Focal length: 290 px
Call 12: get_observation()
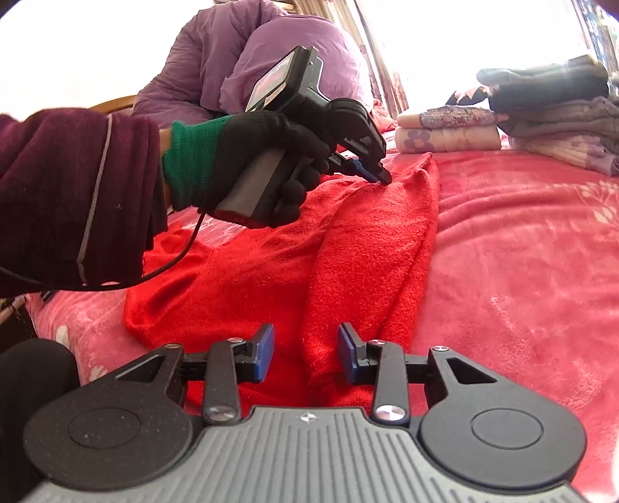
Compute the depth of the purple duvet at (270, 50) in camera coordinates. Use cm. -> 59.7
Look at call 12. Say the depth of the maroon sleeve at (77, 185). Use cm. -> 13.0
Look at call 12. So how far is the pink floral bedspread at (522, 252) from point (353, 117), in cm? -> 18.3
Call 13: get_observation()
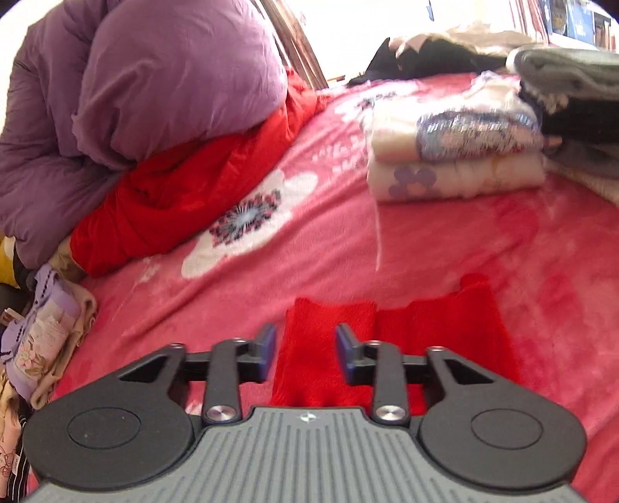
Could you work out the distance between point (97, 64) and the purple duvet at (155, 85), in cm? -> 13.5
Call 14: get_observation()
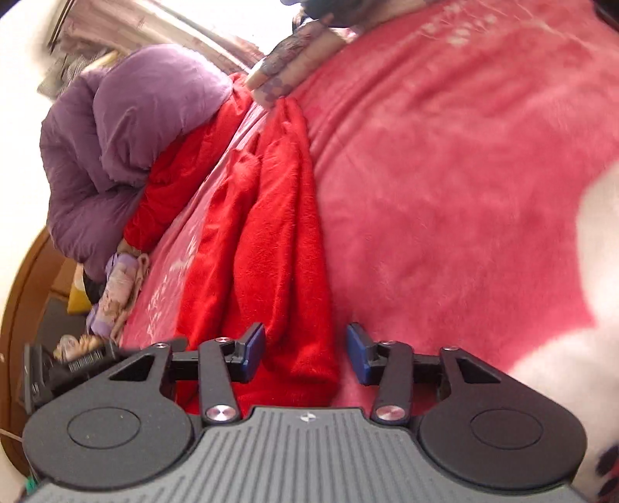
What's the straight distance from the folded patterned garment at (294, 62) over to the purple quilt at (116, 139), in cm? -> 50.5
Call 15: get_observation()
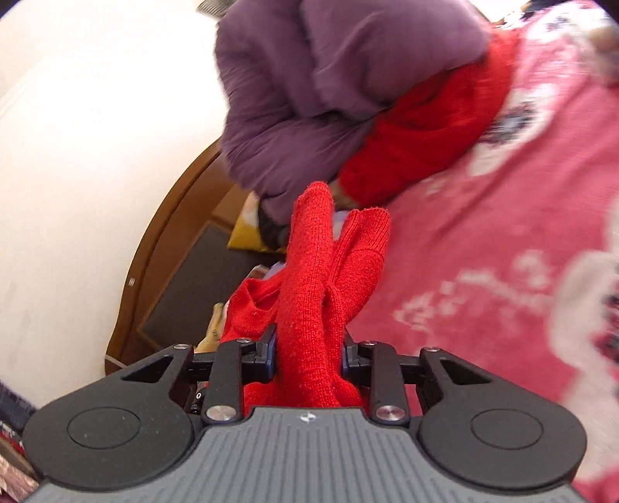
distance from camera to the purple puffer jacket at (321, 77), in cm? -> 50.3
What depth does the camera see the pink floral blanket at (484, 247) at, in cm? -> 28.9
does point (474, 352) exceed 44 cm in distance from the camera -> No
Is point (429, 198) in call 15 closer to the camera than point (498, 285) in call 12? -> No
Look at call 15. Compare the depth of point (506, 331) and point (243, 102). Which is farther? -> point (243, 102)
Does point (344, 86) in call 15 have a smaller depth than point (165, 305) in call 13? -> No
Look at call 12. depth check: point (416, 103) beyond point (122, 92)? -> Yes
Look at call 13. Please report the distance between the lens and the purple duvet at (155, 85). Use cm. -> 31.9
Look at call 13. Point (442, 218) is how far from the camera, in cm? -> 26.4
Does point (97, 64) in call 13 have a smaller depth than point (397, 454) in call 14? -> No
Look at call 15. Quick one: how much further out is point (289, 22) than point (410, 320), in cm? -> 14.6
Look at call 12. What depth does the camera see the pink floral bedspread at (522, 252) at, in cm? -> 17.7
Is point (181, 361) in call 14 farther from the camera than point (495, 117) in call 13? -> No
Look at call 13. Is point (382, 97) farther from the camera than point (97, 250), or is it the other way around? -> point (382, 97)
